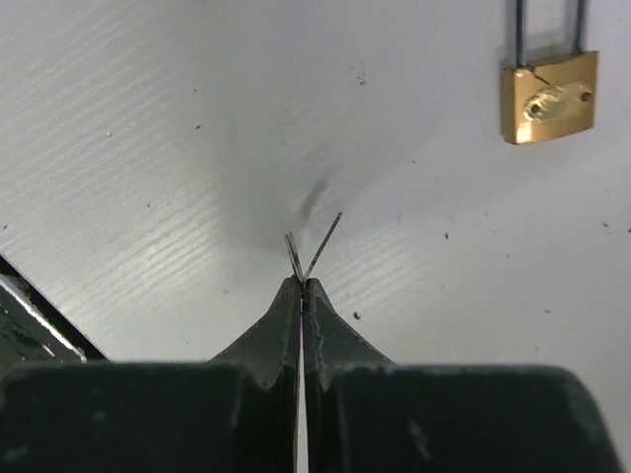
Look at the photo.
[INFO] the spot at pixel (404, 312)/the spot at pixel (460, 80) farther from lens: The spot at pixel (404, 312)
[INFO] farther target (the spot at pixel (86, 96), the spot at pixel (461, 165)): The spot at pixel (461, 165)
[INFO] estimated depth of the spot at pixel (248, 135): 14.8 centimetres
